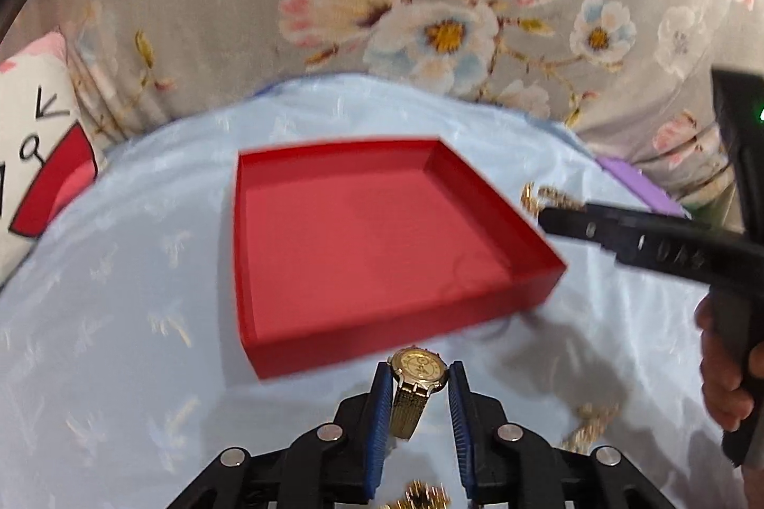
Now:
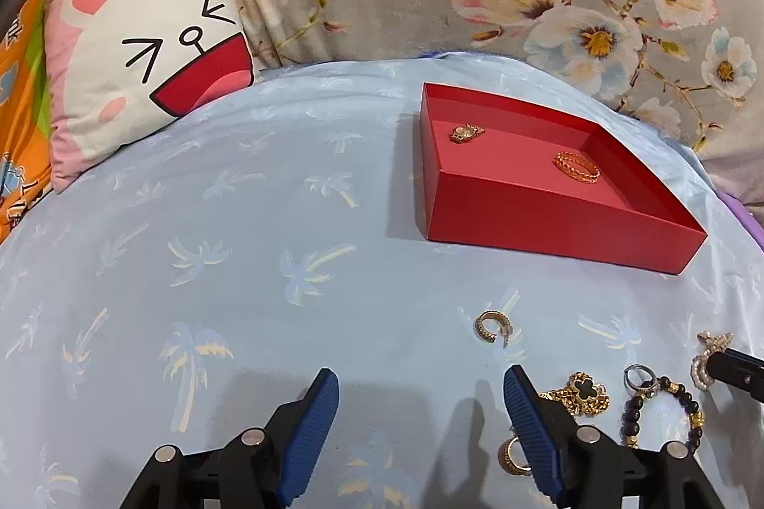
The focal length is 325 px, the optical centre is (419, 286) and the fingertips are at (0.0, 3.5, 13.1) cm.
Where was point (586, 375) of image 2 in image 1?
[420, 484]
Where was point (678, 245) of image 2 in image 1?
[534, 287]
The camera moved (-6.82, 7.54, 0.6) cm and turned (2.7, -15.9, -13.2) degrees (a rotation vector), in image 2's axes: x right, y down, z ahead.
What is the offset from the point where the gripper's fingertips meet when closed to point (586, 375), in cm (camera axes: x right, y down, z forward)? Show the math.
In image 1: (420, 484)
Lens distortion: too large to triangulate
Depth ≈ 14.7 cm
Right of the camera ≈ 8.6 cm
Down from the camera ≈ 4.6 cm
Offset = (right, down, depth) - fingertips = (8.6, 4.6, 14.7) - (0.0, 3.5, 13.1) = (8.6, 1.1, 1.6) cm
Would closing now pinch that exact spot? no
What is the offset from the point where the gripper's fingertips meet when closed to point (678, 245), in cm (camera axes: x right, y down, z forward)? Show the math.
In image 1: (534, 287)
Lens distortion: too large to triangulate
Depth ≈ 20.3 cm
Right of the camera ≈ 21.3 cm
Down from the camera ≈ -3.3 cm
Offset = (right, down, depth) - fingertips = (21.3, -3.3, 20.3) - (0.0, 3.5, 13.1) = (21.3, -6.8, 7.2) cm
Would closing now pinch that exact spot? no
